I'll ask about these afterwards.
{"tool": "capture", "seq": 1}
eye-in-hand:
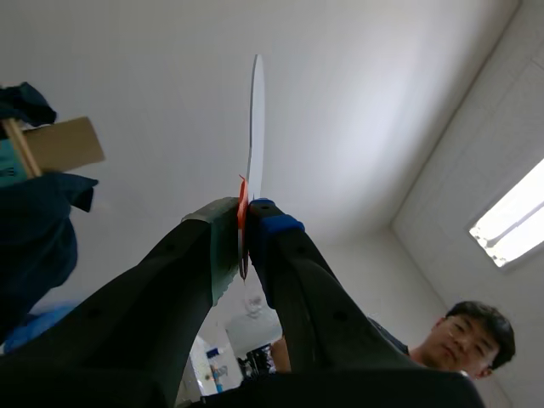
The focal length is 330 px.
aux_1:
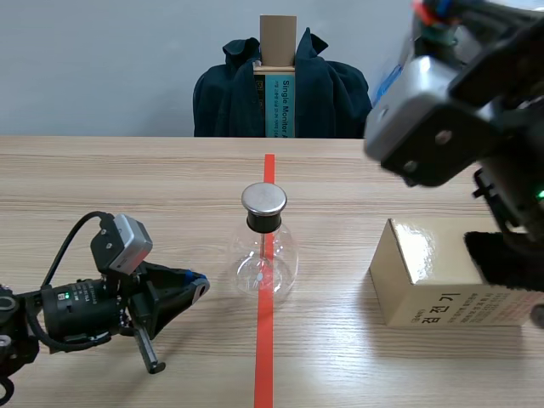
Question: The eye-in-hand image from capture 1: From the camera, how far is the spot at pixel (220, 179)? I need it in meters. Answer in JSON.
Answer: {"value_m": 1.49}

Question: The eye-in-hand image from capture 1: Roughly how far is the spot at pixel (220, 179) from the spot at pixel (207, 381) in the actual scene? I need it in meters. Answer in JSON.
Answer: {"value_m": 1.37}

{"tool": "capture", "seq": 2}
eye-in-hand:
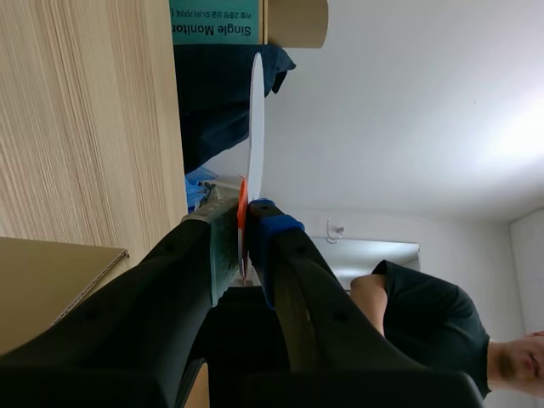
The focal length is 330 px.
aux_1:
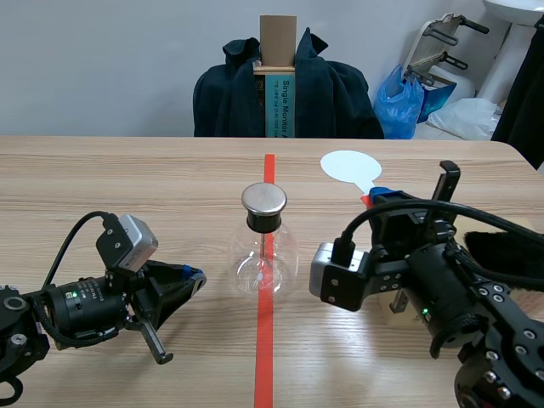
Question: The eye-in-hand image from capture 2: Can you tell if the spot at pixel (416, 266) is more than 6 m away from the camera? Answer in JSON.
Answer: {"value": false}

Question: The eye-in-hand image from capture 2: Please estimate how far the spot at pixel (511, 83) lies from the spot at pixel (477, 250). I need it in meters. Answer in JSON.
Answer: {"value_m": 1.53}

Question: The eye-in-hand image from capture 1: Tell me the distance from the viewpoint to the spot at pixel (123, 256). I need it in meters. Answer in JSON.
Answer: {"value_m": 1.68}

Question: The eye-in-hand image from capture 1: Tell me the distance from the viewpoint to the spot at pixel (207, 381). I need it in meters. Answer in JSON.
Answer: {"value_m": 2.07}

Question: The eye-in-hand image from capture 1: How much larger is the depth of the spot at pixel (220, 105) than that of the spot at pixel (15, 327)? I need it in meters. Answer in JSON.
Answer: {"value_m": 0.62}

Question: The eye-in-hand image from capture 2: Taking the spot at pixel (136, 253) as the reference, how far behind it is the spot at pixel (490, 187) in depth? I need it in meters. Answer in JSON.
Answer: {"value_m": 1.54}

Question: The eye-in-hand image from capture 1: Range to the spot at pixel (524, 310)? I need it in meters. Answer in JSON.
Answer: {"value_m": 1.70}

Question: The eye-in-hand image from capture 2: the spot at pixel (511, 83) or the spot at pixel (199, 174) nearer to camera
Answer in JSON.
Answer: {"value": "spot at pixel (511, 83)"}

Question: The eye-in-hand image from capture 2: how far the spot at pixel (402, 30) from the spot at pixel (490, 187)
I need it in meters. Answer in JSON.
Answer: {"value_m": 1.29}

